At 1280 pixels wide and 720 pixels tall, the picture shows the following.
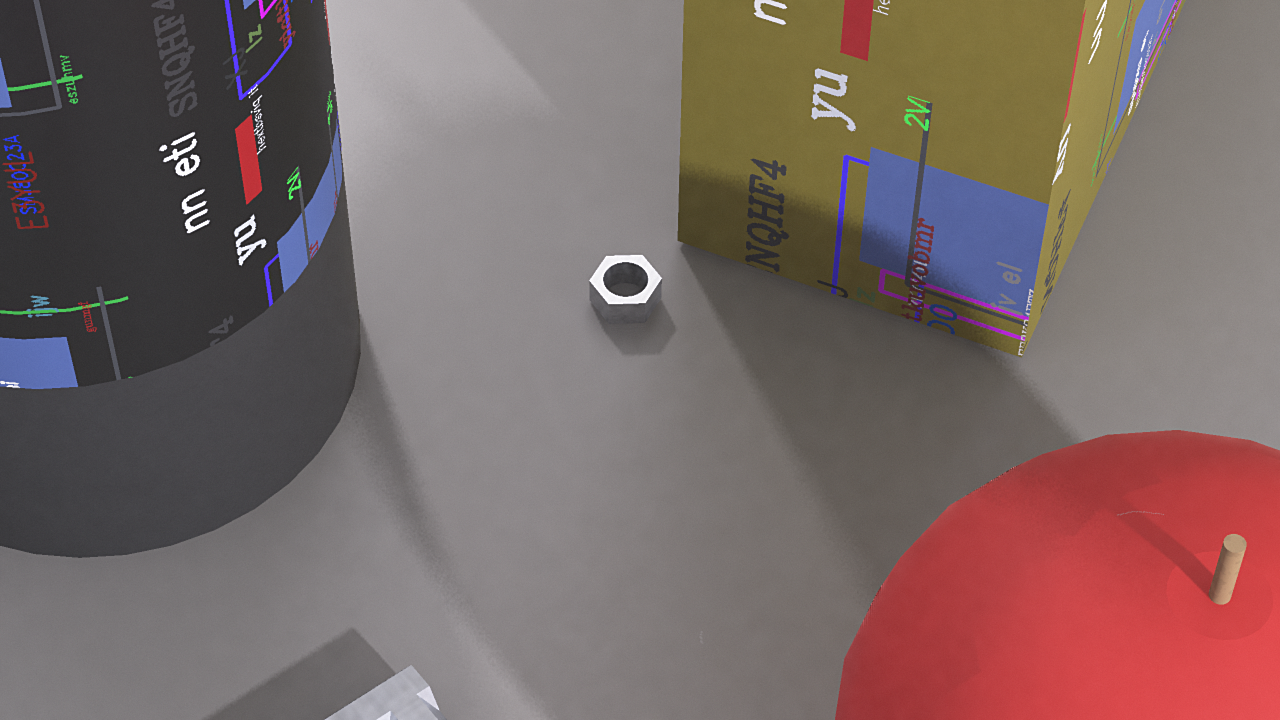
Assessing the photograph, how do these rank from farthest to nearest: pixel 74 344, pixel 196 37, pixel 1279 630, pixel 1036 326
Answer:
pixel 1036 326 > pixel 74 344 > pixel 196 37 > pixel 1279 630

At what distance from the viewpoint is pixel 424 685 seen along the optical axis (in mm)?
398

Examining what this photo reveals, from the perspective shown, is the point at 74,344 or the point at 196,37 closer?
the point at 196,37

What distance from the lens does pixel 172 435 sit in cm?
40.2

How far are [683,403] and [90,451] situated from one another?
91 mm

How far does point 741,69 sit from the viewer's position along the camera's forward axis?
421 mm

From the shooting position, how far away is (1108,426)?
436 millimetres

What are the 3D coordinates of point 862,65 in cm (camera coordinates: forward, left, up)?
(41.0, -3.1, 4.1)

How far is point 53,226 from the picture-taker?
1.191 feet

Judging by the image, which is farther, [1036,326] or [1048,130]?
[1036,326]

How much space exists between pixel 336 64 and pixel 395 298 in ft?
0.169

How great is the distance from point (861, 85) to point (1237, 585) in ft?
0.372

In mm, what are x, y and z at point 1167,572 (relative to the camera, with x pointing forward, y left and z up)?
(328, -59, -24)

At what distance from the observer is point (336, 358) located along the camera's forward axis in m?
0.426

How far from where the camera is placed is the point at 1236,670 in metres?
0.320

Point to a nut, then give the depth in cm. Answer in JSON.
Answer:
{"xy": [630, 274], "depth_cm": 45.0}

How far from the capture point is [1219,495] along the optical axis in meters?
0.336
